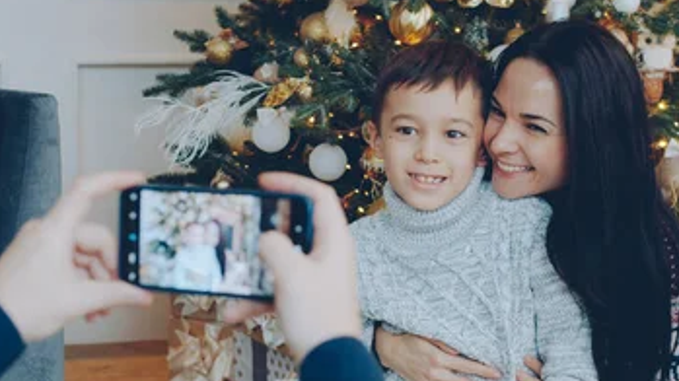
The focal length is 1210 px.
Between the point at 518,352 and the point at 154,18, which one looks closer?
the point at 518,352

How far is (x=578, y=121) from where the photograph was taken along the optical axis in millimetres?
1688

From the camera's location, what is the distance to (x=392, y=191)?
5.68 feet

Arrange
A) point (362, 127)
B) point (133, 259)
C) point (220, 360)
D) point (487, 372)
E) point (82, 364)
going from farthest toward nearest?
point (82, 364), point (220, 360), point (362, 127), point (487, 372), point (133, 259)

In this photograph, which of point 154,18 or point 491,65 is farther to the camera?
point 154,18

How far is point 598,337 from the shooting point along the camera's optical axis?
1607 millimetres

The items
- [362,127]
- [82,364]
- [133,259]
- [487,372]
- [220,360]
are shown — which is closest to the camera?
[133,259]

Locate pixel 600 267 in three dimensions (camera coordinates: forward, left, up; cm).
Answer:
(162, -35, -10)

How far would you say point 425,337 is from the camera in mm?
1665

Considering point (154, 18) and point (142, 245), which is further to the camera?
point (154, 18)

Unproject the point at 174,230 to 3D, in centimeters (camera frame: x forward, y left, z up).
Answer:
(95, 13, -3)

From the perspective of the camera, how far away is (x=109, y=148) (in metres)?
3.55

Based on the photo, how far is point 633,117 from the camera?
67.0 inches

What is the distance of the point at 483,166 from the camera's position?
5.83 feet

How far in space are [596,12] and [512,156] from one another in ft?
2.06

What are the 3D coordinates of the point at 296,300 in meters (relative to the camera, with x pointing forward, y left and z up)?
(0.75, 0.03, -0.07)

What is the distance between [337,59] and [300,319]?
1.63 meters

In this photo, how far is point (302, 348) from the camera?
74cm

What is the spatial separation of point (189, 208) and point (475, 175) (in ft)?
2.74

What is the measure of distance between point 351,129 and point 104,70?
129cm

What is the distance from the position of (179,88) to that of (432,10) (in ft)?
2.09

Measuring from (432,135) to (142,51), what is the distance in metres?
2.00

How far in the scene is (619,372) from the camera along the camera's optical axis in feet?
5.33
